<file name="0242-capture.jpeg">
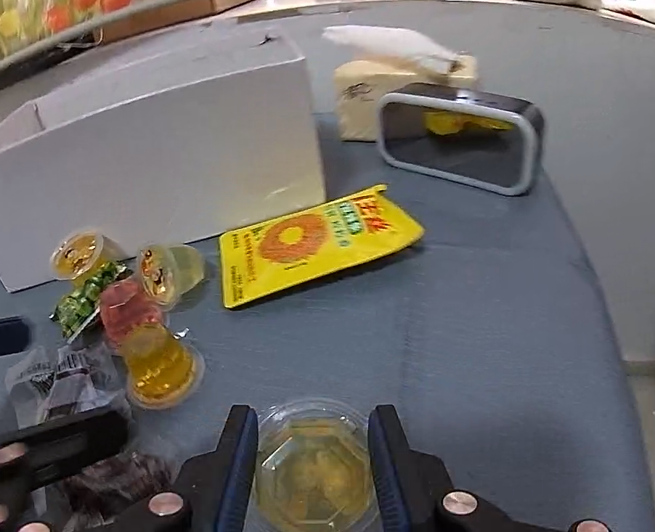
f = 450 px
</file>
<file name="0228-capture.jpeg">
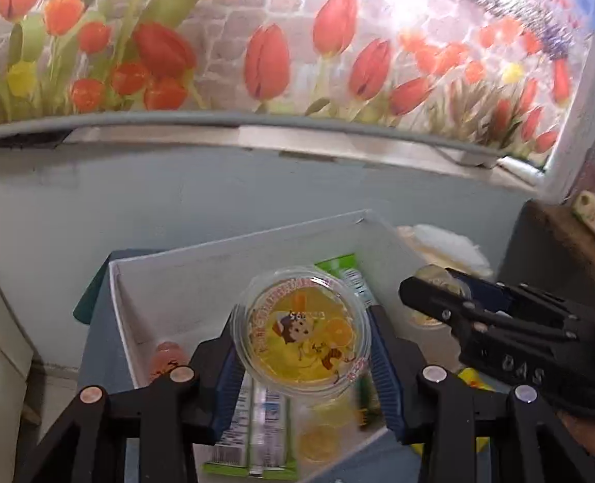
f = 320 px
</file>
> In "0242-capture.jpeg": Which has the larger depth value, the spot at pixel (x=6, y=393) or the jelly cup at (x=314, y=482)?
spot at pixel (x=6, y=393)
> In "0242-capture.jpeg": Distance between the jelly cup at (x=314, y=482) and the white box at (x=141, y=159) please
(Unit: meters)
0.246
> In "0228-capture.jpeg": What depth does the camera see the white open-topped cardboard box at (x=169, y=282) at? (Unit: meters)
0.268
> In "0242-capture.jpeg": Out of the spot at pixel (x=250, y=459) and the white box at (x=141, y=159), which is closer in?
spot at pixel (x=250, y=459)
